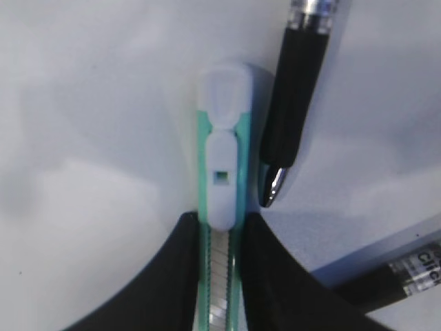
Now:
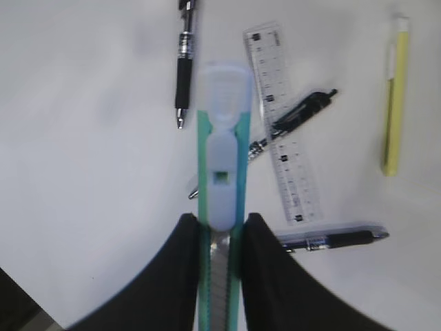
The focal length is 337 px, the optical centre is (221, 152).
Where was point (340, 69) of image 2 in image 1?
out of view
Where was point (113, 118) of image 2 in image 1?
[106, 159]
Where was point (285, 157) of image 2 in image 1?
out of view
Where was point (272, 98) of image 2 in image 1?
out of view
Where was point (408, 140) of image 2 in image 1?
out of view
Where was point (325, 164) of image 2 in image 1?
out of view
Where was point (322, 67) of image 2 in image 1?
out of view
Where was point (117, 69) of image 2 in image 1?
[118, 39]
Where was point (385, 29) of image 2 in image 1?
out of view
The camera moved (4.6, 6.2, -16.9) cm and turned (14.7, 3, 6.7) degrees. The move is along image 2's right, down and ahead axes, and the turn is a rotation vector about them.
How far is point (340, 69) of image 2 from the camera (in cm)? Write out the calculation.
Same point in image 1: out of view, so can't triangulate
Depth ≈ 27.8 cm
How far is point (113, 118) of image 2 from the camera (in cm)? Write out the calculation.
Same point in image 1: (106, 159)
Lens distortion: small
With the camera's turn undone = (106, 159) rotated by (-14.7, -3, -6.7) degrees = (87, 264)
Disparity in y = 264 - 118 = 146 px
Pixels from centre = 264 - 152 = 112 px
Depth = (focal length * move down - pixels from centre * move ahead) / disparity = (337 * 6.2 - 112 * (-16.9)) / 146 = (2089.4 - (-1892.8)) / 146 = 3982.2 / 146 = 27.3 cm
